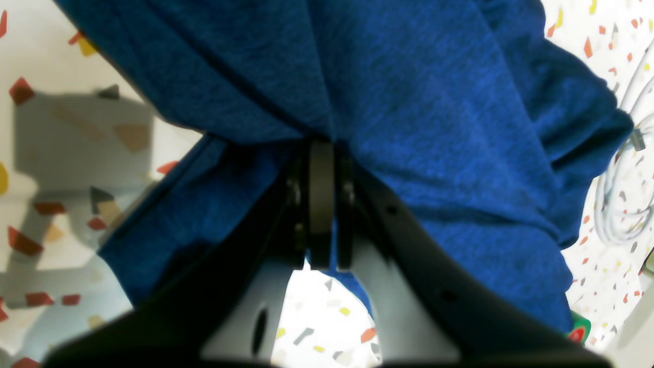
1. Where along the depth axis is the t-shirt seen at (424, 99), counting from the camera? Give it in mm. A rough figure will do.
133
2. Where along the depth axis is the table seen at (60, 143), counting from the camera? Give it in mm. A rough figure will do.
113
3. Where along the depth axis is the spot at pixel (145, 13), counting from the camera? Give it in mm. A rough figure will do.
109
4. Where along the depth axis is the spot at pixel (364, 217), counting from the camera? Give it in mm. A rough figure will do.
85
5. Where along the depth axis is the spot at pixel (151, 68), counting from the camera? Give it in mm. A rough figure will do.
115
